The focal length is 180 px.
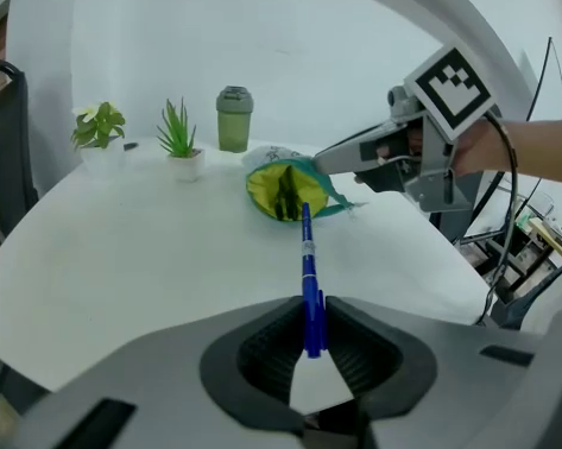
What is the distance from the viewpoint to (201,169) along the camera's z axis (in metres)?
0.323

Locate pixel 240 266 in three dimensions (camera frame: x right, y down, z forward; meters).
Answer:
(-0.043, 0.045, 0.191)

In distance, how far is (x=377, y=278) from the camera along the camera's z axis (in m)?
0.191

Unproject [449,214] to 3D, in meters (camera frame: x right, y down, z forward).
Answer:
(0.610, -0.027, 0.480)

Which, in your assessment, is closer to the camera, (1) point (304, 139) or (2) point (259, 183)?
(2) point (259, 183)

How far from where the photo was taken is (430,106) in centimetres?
9.1

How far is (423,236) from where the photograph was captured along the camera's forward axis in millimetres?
259

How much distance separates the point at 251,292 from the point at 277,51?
0.645 metres

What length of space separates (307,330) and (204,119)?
2.178 feet

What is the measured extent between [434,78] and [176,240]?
0.300 meters

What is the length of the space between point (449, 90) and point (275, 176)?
0.199 meters

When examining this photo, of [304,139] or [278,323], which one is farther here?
[304,139]

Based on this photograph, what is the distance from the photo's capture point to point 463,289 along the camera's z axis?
0.573 ft

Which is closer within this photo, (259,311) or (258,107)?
(259,311)

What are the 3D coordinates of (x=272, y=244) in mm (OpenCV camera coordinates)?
(-10, 24, 221)

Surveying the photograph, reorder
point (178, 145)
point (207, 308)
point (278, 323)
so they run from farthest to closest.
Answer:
point (178, 145)
point (207, 308)
point (278, 323)

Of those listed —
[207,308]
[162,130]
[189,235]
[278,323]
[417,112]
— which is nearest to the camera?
[278,323]

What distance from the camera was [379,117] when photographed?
22.47 inches

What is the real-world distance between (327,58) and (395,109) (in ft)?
1.702

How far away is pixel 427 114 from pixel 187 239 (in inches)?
10.74

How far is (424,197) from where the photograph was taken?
0.486 feet

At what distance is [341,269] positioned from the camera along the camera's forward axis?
0.200m

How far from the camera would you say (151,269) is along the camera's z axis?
0.567ft
